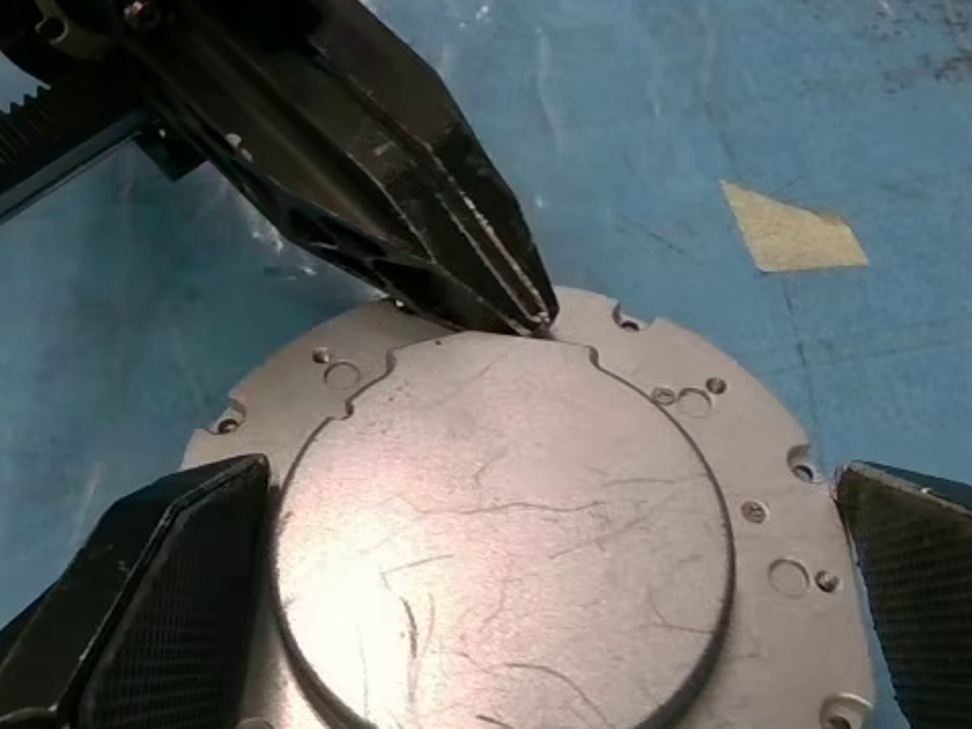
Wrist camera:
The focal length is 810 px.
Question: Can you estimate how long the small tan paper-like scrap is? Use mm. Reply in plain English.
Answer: Along its longest axis, the small tan paper-like scrap measures 29 mm.

